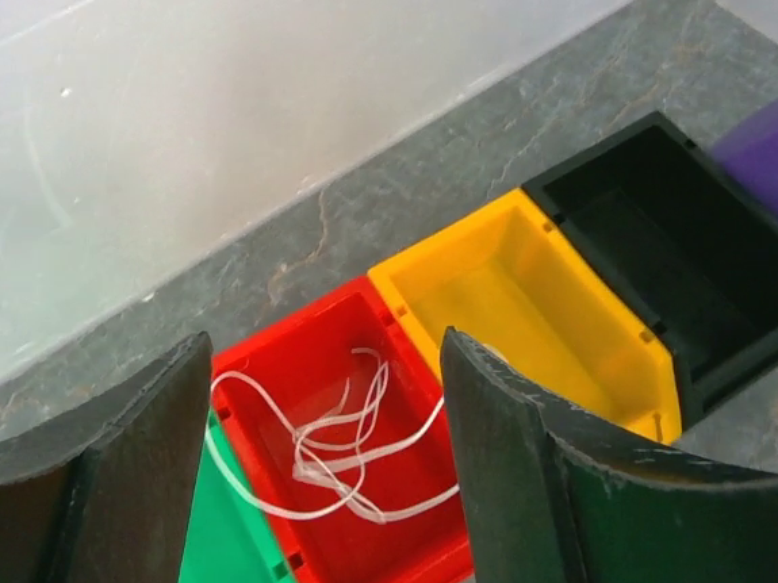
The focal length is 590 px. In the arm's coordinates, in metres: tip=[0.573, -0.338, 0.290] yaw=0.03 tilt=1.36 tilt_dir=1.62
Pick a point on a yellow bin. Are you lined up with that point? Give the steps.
Yellow bin: at (494, 277)
Spot straight below the gripper: (370, 488)
Error right in the image ≈ 0.100 m
Error up in the image ≈ 0.149 m
Image right, in the arm's axes = (cos(yaw), sin(yaw)) = (cos(0.03), sin(0.03)) = (1.000, 0.030)
Image up, in the arm's axes = (-sin(yaw), cos(yaw)) = (-0.030, 1.000)
Move = error right × image right + error up × image up = 0.100 × (1.000, 0.030) + 0.149 × (-0.030, 1.000) = (0.096, 0.152) m
Goal = tip + move = (0.573, -0.338) + (0.096, 0.152) = (0.669, -0.186) m
Length of the move = √(0.096² + 0.152²) = 0.180 m
Lined up (within 0.02 m)? 0.180 ≥ 0.02, so no
